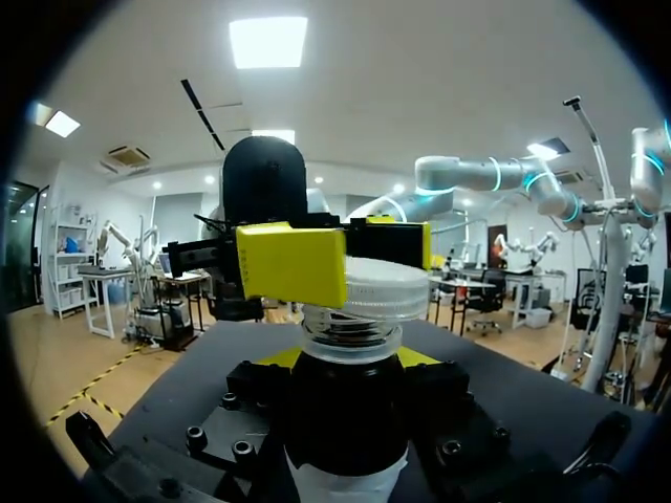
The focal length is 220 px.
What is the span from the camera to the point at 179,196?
3910 millimetres

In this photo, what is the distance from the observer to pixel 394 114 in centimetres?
202.5

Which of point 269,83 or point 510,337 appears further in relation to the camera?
point 510,337

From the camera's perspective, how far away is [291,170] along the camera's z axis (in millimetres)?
163

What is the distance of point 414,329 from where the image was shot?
2.049 ft

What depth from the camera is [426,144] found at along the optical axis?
2631 mm

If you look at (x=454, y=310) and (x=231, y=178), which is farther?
(x=454, y=310)

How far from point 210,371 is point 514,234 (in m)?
6.221

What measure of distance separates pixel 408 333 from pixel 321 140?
110.77 inches

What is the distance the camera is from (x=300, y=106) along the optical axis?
1.890 metres

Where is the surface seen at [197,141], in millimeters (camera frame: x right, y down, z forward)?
(-1979, -1589, 2241)

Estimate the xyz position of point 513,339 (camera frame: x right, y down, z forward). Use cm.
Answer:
(230.5, 109.2, 221.6)

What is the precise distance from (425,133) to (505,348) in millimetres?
2842

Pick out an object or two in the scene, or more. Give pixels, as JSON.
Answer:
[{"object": "white cap", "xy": [384, 289]}]

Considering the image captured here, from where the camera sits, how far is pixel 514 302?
3.390 m

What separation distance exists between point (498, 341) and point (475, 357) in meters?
2.669

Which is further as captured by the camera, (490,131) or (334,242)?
(490,131)

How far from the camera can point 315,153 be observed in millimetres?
3075
